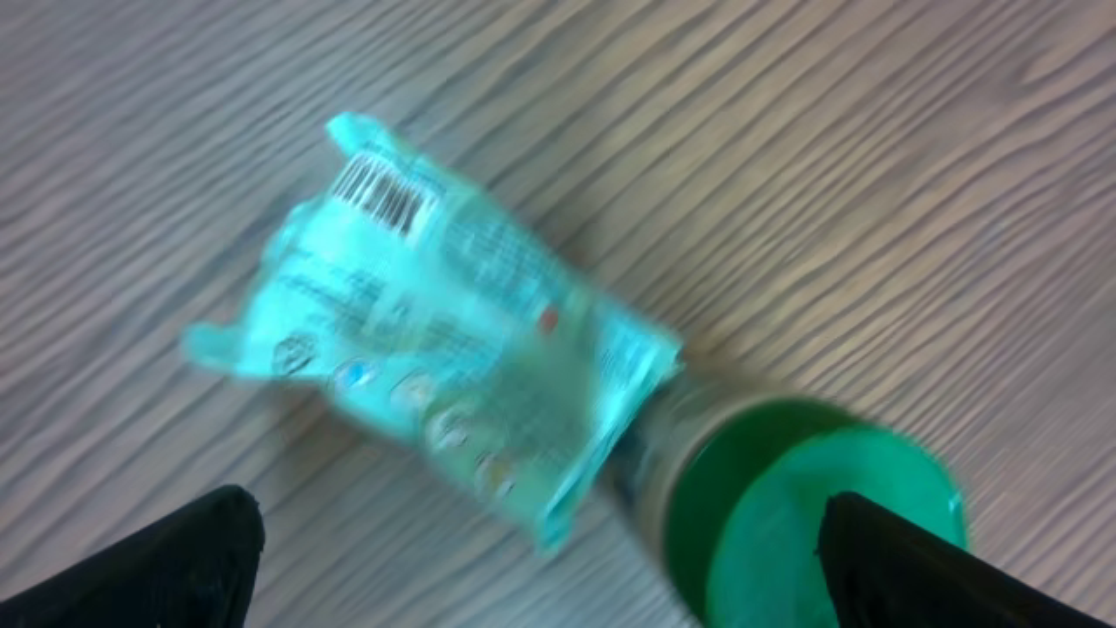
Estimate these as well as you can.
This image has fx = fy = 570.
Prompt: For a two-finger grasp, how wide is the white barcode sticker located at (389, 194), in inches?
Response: About 0.6 in

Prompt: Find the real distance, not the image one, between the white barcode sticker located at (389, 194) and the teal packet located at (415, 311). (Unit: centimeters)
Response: About 3.2 cm

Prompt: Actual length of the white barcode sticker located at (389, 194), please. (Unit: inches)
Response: About 0.9 in

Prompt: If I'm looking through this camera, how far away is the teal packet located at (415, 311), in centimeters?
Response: About 15.3 cm

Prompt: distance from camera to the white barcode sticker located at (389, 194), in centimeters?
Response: About 15.0 cm

